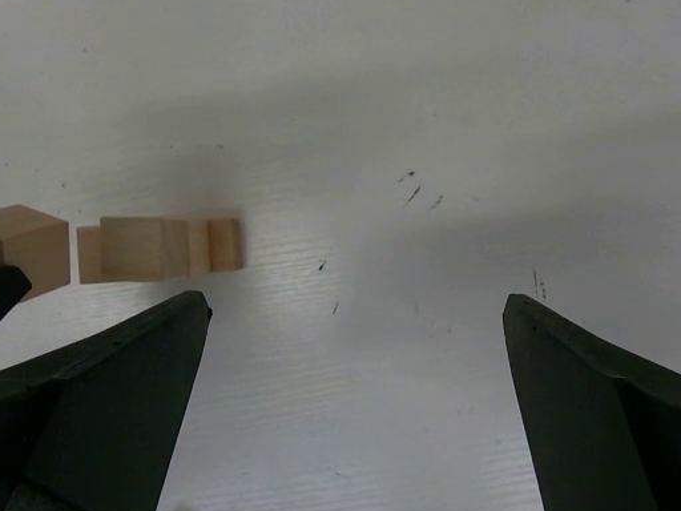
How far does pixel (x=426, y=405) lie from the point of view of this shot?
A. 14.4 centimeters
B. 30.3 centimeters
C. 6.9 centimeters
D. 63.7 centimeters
B

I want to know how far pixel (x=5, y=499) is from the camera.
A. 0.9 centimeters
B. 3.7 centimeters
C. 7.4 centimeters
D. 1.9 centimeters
C

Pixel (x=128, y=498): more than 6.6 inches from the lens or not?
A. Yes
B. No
B

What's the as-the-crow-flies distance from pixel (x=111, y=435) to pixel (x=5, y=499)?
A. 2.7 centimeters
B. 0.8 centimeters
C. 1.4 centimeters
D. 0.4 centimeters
A

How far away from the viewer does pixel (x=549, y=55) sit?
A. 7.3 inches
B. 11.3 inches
B

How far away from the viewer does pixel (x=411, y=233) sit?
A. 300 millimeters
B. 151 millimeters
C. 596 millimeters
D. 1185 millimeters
A

